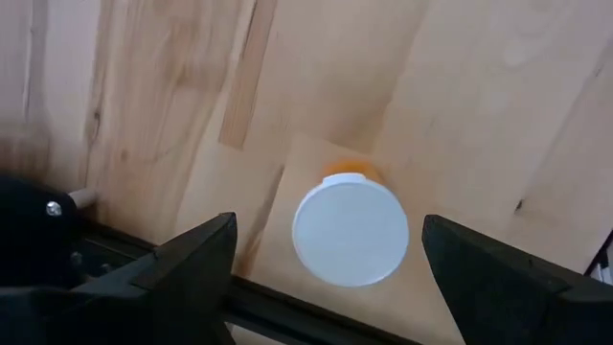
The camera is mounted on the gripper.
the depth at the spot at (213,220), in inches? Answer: The camera is 3.8 in from the spot at (213,220).
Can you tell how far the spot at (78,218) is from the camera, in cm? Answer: Looks like 19.9 cm.
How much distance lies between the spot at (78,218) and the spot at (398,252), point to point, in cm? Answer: Looks like 20.0 cm.
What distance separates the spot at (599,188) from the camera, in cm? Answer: I'd say 18.7 cm.
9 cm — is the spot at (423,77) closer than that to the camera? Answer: No
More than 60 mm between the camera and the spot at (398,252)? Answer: Yes
